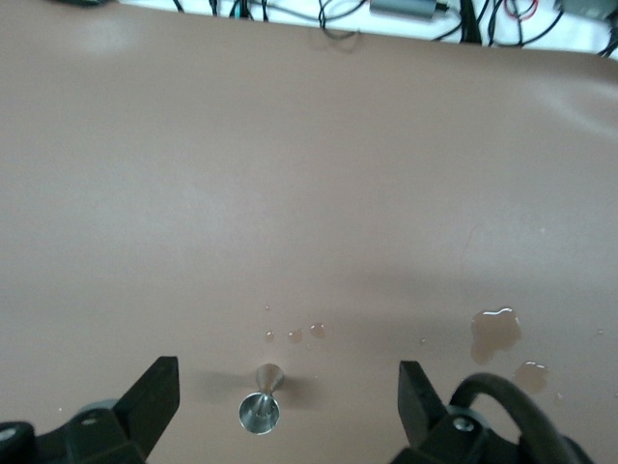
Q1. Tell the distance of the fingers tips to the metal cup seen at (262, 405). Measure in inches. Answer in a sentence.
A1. I estimate 13.0 inches.

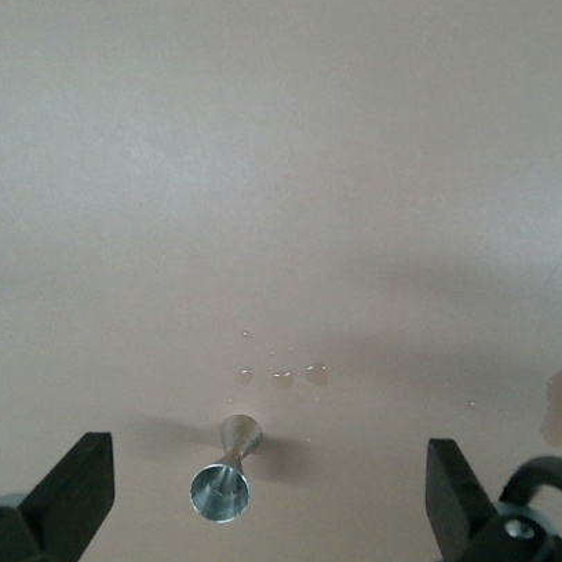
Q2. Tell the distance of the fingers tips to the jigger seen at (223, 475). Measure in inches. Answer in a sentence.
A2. I estimate 12.4 inches.

